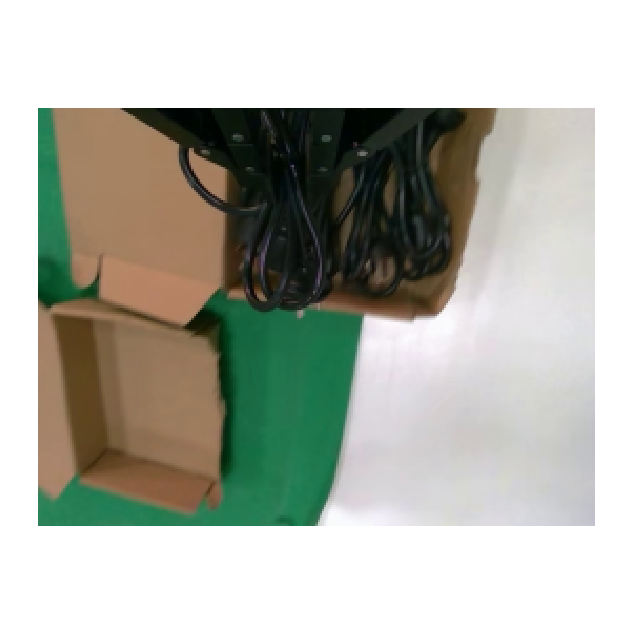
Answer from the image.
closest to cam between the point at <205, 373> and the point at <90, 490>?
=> The point at <205, 373>
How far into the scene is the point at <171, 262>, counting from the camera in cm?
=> About 35.4cm
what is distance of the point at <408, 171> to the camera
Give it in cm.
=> About 28.7cm
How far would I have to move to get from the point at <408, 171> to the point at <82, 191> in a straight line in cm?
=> About 35.3cm
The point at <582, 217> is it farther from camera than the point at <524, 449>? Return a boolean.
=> False
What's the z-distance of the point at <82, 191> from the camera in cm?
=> About 37.9cm
